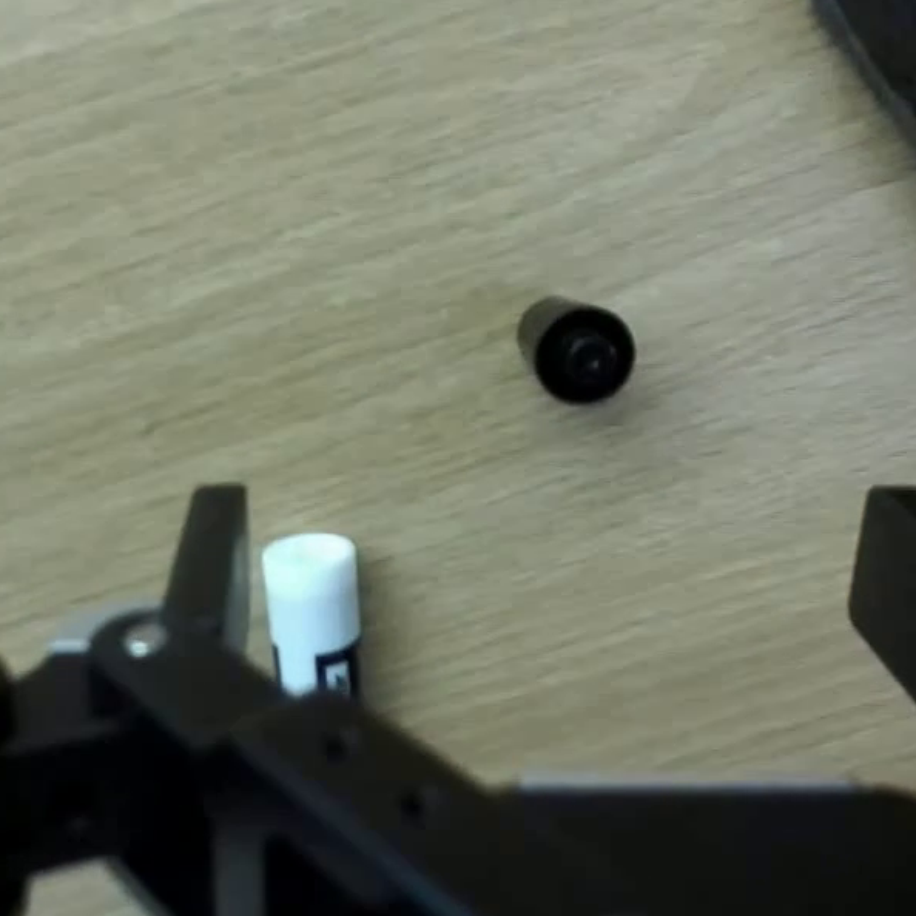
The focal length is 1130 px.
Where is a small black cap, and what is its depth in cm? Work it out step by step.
Position in the image: (577, 346)
Endpoints: (518, 338), (631, 366)
Size in pixels = √((631 − 518)² + (366 − 338)²) = 116 px
True size ≈ 2.1 cm
Distance = focal length × true size / size in pixels = 1130 × 2.1 / 116 = 20.5 cm
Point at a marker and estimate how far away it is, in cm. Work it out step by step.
Position in the image: (309, 562)
Endpoints: (269, 619), (358, 614)
Size in pixels = √((358 − 269)² + (619 − 614)²) = 89 px
True size ≈ 1.7 cm
Distance = focal length × true size / size in pixels = 1130 × 1.7 / 89 = 21.6 cm
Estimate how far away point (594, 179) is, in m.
0.221
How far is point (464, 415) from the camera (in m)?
0.229
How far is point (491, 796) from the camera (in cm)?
8.7
